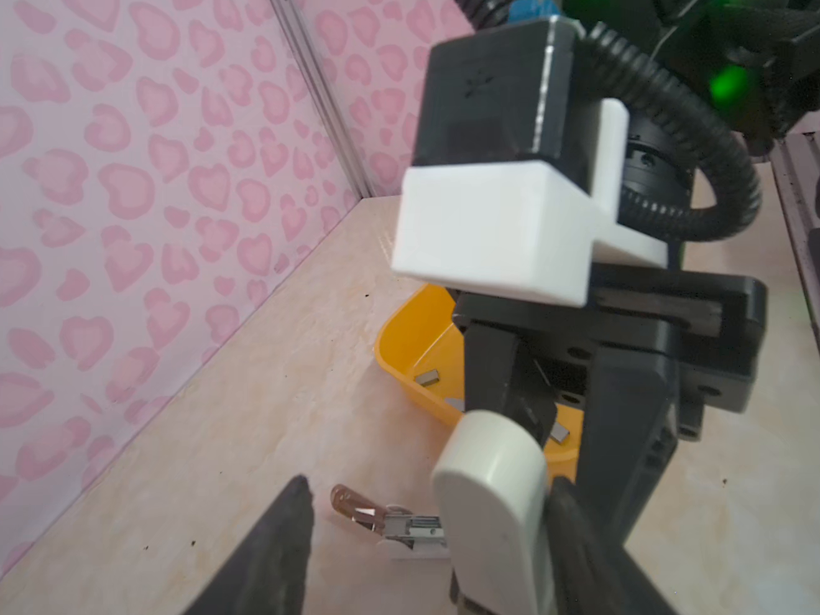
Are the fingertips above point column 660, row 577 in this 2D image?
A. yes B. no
A.
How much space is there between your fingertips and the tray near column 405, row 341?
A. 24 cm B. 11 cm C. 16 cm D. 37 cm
D.
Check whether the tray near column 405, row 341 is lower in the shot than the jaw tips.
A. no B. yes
A.
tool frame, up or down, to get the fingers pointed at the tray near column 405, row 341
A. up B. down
B.
